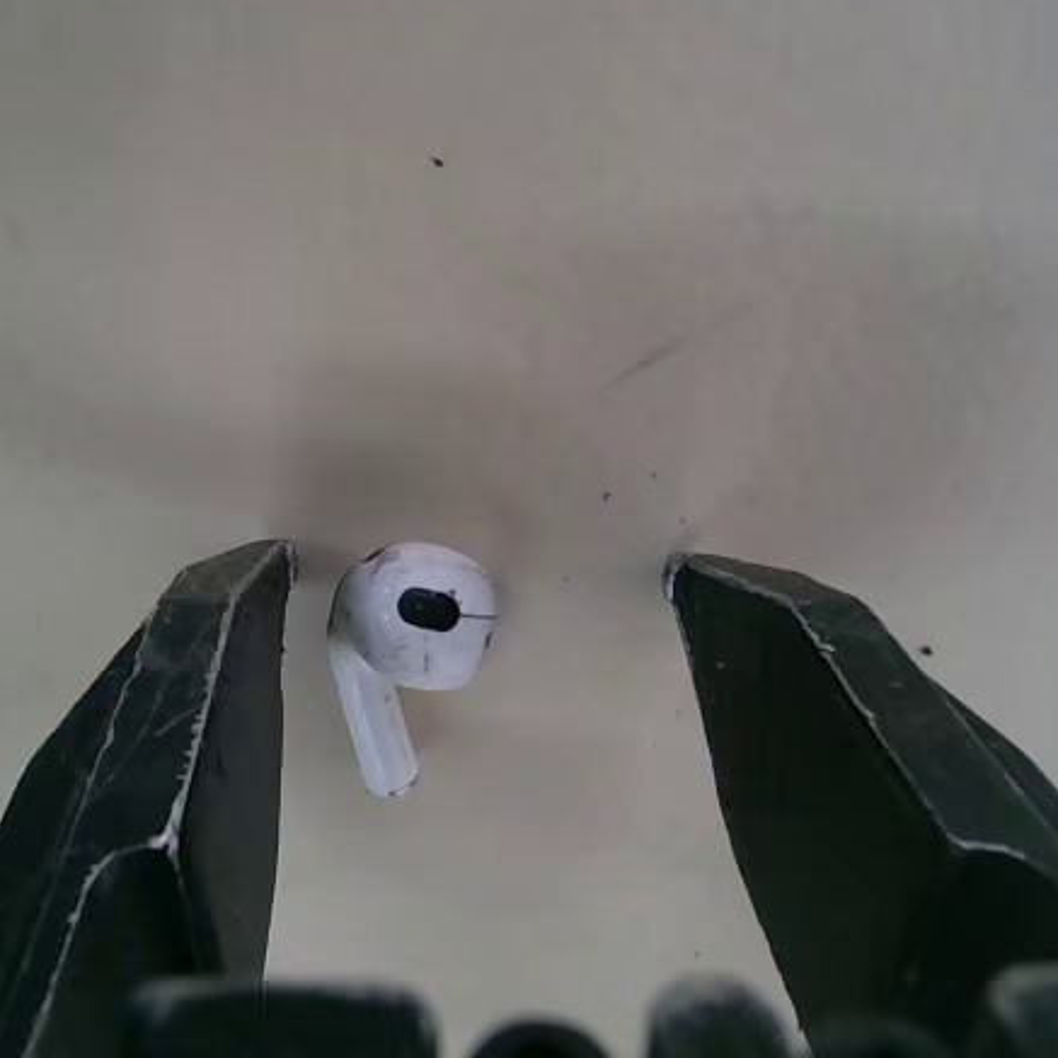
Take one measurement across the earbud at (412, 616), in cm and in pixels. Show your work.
Physical span ≈ 2.3 cm
Edges: (352, 737), (445, 551)
Span in pixels = sqrt((445 - 352)^2 + (737 - 551)^2) = 208 px
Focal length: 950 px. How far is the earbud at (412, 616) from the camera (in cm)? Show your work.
Depth = focal length * physical span / span in pixels = 950 * 2.3 / 208 = 10.5 cm
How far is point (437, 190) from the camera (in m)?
0.09
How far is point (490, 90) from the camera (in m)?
0.09
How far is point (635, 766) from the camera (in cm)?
10.5
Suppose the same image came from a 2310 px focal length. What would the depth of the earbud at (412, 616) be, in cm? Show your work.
Depth = focal length * physical span / span in pixels = 2310 * 2.3 / 208 = 25.5 cm
